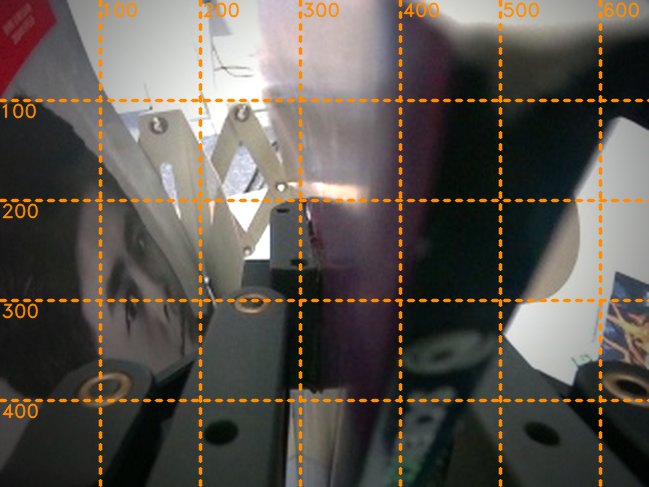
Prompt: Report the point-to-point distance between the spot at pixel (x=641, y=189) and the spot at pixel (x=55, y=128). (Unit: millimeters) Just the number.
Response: 540

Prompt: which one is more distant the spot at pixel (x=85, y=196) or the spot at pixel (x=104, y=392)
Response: spot at pixel (x=85, y=196)

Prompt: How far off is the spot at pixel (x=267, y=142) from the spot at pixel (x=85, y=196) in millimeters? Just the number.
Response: 123

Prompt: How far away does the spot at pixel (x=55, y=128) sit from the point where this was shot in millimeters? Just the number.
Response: 152

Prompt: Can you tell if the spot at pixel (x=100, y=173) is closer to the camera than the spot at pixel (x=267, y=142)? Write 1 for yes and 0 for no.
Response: 1

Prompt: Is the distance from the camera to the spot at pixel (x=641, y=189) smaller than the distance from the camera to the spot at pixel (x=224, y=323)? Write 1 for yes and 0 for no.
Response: 0

